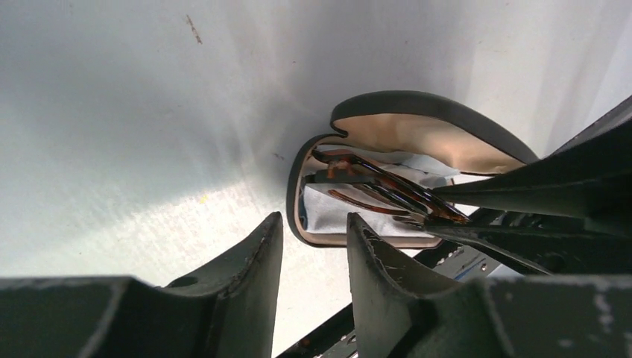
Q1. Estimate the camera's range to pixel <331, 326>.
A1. Roughly 293 mm

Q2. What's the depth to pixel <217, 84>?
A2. Roughly 133 mm

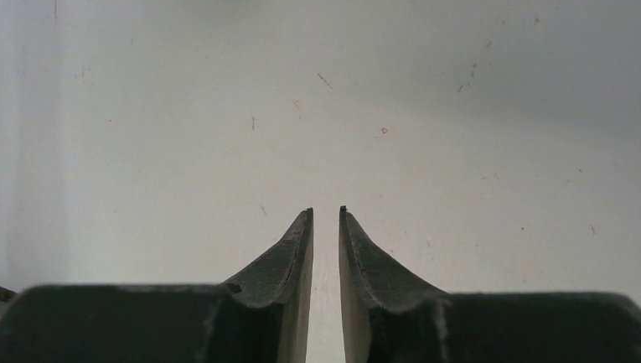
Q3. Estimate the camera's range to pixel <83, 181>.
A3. Roughly 362 mm

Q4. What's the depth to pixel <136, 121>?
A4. Roughly 330 mm

